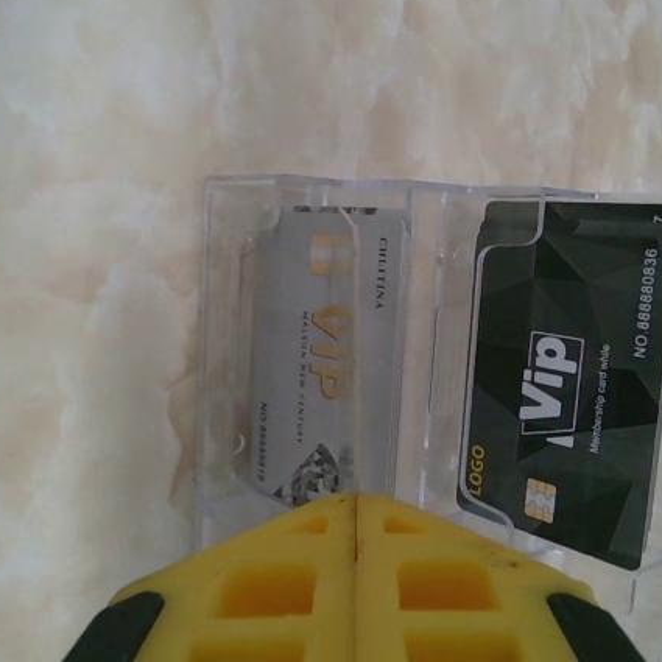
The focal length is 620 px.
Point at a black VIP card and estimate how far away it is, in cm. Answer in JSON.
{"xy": [573, 292], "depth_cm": 16.0}
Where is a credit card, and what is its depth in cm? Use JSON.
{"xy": [313, 284], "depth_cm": 16.3}
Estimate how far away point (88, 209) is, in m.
0.156
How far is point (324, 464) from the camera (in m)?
0.166
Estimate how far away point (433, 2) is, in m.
0.218
